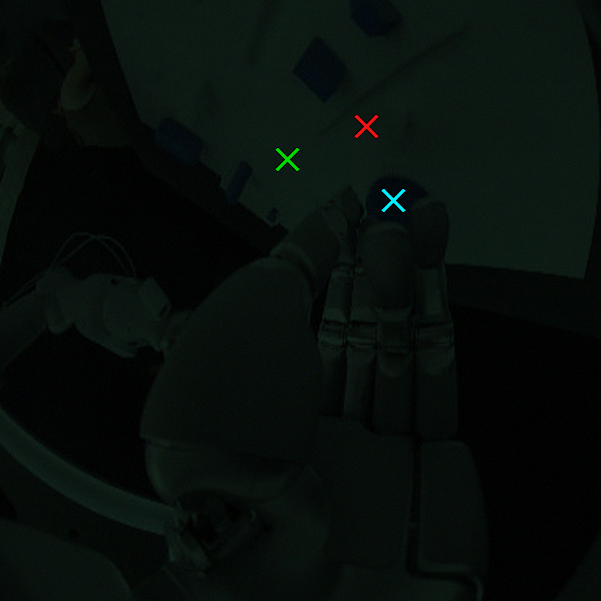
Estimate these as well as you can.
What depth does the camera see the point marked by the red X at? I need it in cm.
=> 11.1 centimeters
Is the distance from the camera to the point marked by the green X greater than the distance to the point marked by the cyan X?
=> yep
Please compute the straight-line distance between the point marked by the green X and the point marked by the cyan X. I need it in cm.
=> 10.0 centimeters
